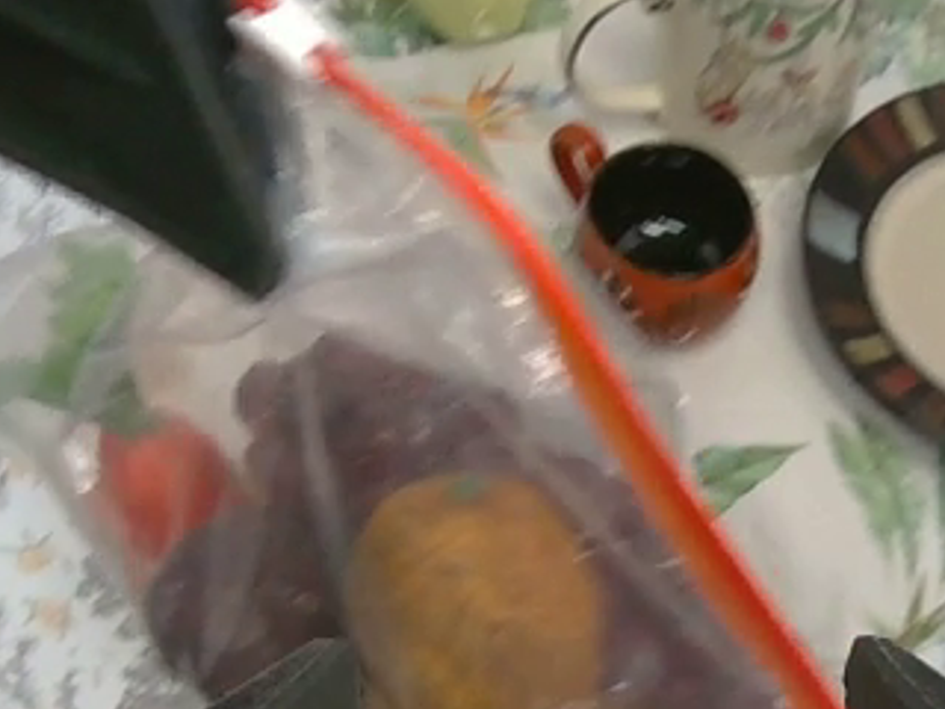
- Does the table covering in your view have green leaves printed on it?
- Yes, it does.
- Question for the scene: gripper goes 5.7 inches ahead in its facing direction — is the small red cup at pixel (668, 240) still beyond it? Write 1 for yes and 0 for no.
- 1
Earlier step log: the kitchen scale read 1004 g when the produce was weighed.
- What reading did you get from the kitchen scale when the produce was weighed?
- 1004 g
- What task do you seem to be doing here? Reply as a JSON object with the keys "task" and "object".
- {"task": "handling or closing a zip bag", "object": "clear plastic bag with fruit inside"}
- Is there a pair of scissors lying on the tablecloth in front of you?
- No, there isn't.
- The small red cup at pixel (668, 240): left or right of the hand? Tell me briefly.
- That's right.
